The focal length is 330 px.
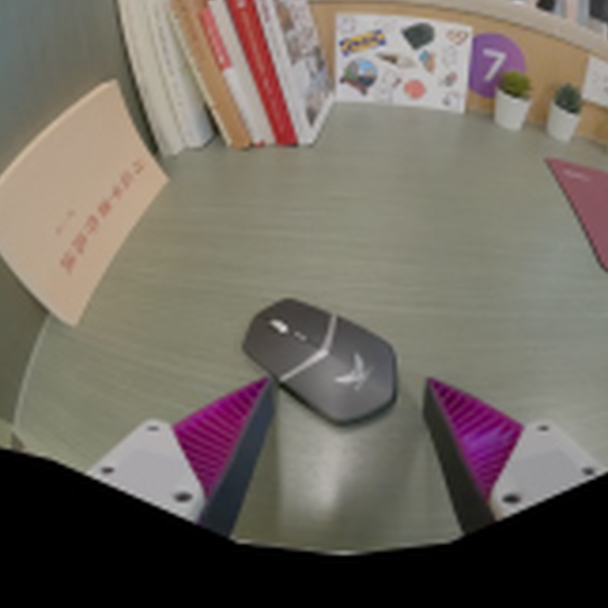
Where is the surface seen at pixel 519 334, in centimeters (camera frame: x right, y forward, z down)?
(16.1, 21.3, 2.9)

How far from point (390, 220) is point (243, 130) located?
0.738 feet

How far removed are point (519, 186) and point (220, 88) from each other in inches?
14.76

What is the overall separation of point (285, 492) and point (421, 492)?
0.081 metres

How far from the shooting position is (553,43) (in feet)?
0.889

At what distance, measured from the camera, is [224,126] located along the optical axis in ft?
1.198

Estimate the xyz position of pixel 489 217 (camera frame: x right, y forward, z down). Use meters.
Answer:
(0.183, 0.283, -0.082)

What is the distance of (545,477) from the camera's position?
6.3 centimetres

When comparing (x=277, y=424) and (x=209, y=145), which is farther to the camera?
(x=209, y=145)

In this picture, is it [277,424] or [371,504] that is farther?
[277,424]

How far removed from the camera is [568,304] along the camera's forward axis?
0.715 ft

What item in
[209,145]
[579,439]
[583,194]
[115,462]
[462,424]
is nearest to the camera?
[115,462]

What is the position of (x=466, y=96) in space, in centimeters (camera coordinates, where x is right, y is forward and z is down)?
(25.4, 40.3, -32.6)

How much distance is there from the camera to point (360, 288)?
25.5 centimetres

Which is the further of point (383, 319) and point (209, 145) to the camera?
point (209, 145)

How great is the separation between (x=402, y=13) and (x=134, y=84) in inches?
15.55

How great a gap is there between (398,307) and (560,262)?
0.175 metres

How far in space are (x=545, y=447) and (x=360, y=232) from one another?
24.1 cm

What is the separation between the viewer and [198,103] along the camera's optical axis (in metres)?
0.362

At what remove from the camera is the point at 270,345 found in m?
0.217

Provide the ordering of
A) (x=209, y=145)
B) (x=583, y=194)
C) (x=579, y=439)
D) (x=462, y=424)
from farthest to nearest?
(x=209, y=145) → (x=583, y=194) → (x=579, y=439) → (x=462, y=424)

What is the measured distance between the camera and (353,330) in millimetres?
212

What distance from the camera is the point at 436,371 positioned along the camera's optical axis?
210mm
